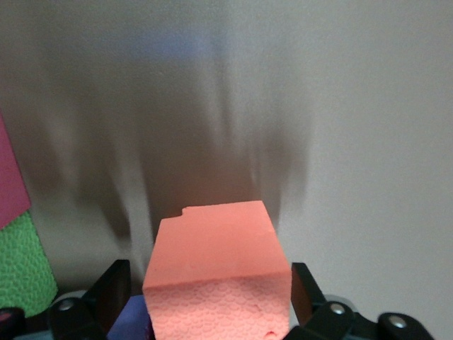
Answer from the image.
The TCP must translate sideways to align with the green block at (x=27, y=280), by 3.9 inches to the left.
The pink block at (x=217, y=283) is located 2.3 inches from the end effector's fingertips.
